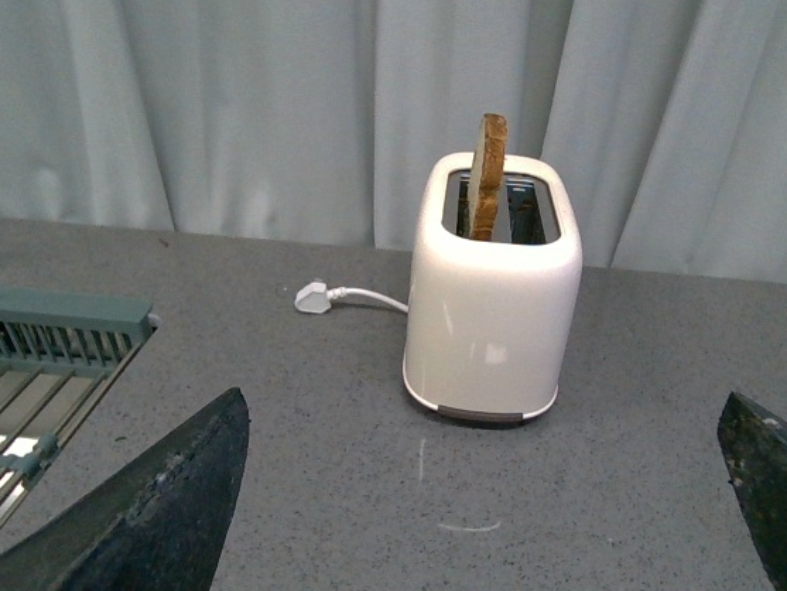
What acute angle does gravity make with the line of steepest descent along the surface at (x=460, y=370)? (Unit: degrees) 2 deg
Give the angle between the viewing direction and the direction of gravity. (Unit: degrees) 57 deg
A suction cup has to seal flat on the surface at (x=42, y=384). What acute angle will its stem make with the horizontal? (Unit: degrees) 86 deg
